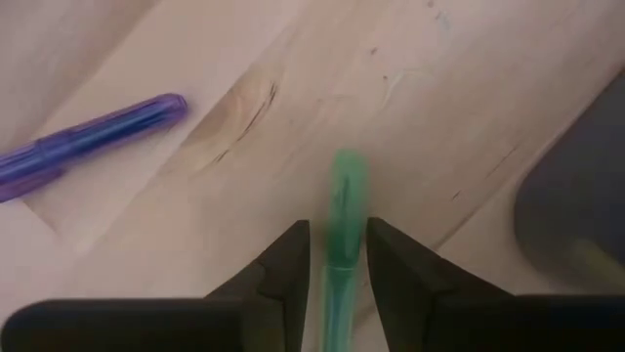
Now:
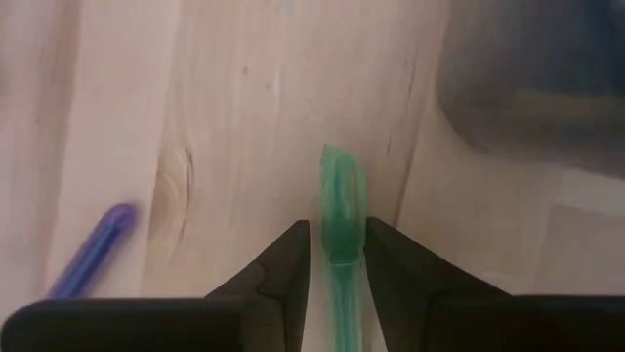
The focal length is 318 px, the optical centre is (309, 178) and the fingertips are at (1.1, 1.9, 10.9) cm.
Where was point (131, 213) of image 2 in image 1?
[183, 110]
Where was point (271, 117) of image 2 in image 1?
[372, 108]
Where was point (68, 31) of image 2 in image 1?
out of view
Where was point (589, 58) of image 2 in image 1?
out of view
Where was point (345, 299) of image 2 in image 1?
[338, 305]
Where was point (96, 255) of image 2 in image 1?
[111, 133]
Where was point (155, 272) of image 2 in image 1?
[169, 179]
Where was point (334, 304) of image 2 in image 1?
[326, 309]
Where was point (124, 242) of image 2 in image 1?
[156, 134]
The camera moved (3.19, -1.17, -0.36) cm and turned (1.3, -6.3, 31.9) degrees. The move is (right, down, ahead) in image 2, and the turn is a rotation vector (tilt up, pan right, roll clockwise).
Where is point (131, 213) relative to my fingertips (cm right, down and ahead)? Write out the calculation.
Same point in image 1: (183, 110)
Lens distortion: small
Without the rotation = (183, 110) rotated by (-1.3, 6.3, -31.9) degrees = (207, 184)
Shift in x = 207 - 131 = 76 px
Pixels from centre = 207 - 309 = -102 px
Depth = (focal length * move right - pixels from centre * move ahead) / shift = (318 * 3.19 - (-102) * (-0.36)) / 76 = (1014.42 - 36.72) / 76 = 977.7 / 76 = 12.9 cm
Right of the camera = (x - centre x) * depth / focal length = (131 - 309) * 12.9 / 318 = -7.2 cm
Down from the camera = (y - centre y) * depth / focal length = (213 - 178) * 12.9 / 318 = 1.4 cm
From the fingertips = (right, down, depth) - fingertips = (-7.2, 1.4, 12.9) - (1.1, 1.9, 10.9) = (-8.3, -0.5, 2.0) cm
Between the fingers? no
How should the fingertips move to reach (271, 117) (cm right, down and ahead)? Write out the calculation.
Same point in image 1: (372, 108)
Lens distortion: small
Without the rotation = (372, 108) rotated by (-1.3, 6.3, -31.9) degrees = (361, 81)
Shift in x = 361 - 271 = 90 px
Pixels from centre = 361 - 309 = 52 px
Depth = (focal length * move right - pixels from centre * move ahead) / shift = (318 * 3.19 - 52 * (-0.36)) / 90 = (1014.42 - (-18.72)) / 90 = 1033.14 / 90 = 11.5 cm
Right of the camera = (x - centre x) * depth / focal length = (271 - 309) * 11.5 / 318 = -1.4 cm
Down from the camera = (y - centre y) * depth / focal length = (117 - 178) * 11.5 / 318 = -2.2 cm
From the fingertips = (right, down, depth) - fingertips = (-1.4, -2.2, 11.5) - (1.1, 1.9, 10.9) = (-2.5, -4.1, 0.6) cm
Between the fingers? no
